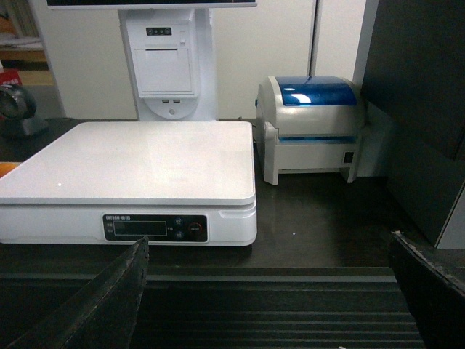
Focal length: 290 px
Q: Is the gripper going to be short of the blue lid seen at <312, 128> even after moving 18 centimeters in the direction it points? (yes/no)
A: yes
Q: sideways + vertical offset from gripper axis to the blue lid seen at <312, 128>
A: The in-plane displacement from the gripper axis to the blue lid seen at <312, 128> amounts to 11.0 centimeters to the right and 9.9 centimeters down.
